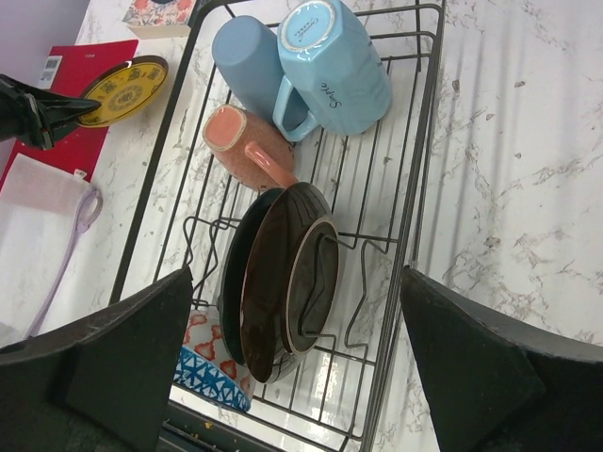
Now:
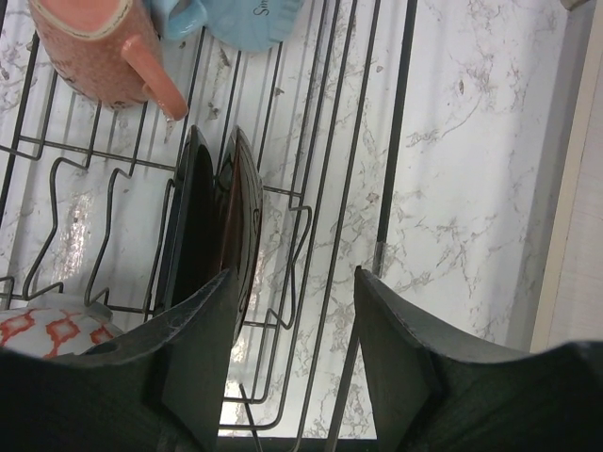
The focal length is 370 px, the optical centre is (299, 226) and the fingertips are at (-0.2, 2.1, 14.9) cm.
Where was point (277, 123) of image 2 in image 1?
[386, 185]
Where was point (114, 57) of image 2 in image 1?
[242, 157]
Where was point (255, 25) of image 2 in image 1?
[340, 115]
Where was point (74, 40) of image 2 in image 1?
[222, 153]
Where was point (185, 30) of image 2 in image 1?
[304, 132]
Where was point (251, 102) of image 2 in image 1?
[363, 171]
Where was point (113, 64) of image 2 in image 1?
[246, 162]
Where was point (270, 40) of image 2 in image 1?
[363, 122]
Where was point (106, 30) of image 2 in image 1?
[233, 142]
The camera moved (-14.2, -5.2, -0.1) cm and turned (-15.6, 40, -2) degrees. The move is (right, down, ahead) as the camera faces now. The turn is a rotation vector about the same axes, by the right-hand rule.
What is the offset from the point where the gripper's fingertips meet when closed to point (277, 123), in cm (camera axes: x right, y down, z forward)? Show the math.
In image 1: (386, 185)
Lens distortion: small
Corrected for the turn = (386, 185) rotated by (15.6, -40, 2) degrees = (111, 62)
Disparity in x = 111 - 277 = -166 px
Pixels from centre = 111 - 299 = -188 px
Depth = (focal length × move right - pixels from centre × move ahead) / disparity = (370 × (-14.2) - (-188) × (-0.1)) / (-166) = (-5254 - 18.8) / (-166) = -5272.8 / (-166) = 31.8 cm
Right of the camera = (x - centre x) × depth / focal length = (277 - 299) × 31.8 / 370 = -1.9 cm
Down from the camera = (y - centre y) × depth / focal length = (123 - 226) × 31.8 / 370 = -8.9 cm
From the fingertips = (right, down, depth) - fingertips = (-1.9, -8.9, 31.8) - (-0.2, 2.1, 14.9) = (-1.7, -11.0, 16.9) cm
Is that point where the fingertips would close? no
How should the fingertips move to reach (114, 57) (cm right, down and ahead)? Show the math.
In image 1: (242, 157)
Lens distortion: small
Corrected for the turn = (242, 157) rotated by (15.6, -40, 2) degrees = (-156, -44)
Disparity in x = -156 - 114 = -270 px
Pixels from centre = -156 - 299 = -455 px
Depth = (focal length × move right - pixels from centre × move ahead) / disparity = (370 × (-14.2) - (-455) × (-0.1)) / (-270) = (-5254 - 45.5) / (-270) = -5299.5 / (-270) = 19.6 cm
Right of the camera ≈ -10.0 cm
Down from the camera ≈ -9.1 cm
From the fingertips = (right, down, depth) - fingertips = (-10.0, -9.1, 19.6) - (-0.2, 2.1, 14.9) = (-9.8, -11.2, 4.7) cm
Is that point where the fingertips would close? no
